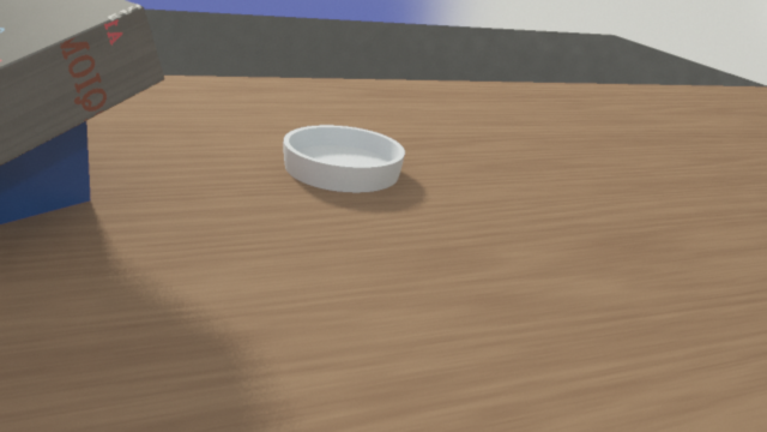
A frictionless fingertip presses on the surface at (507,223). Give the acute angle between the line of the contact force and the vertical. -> 0°.
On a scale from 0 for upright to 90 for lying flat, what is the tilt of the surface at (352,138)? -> 5°.
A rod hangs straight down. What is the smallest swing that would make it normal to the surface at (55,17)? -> 18°.
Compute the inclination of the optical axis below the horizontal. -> 24°.
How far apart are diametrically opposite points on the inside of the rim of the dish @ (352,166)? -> 2 inches.
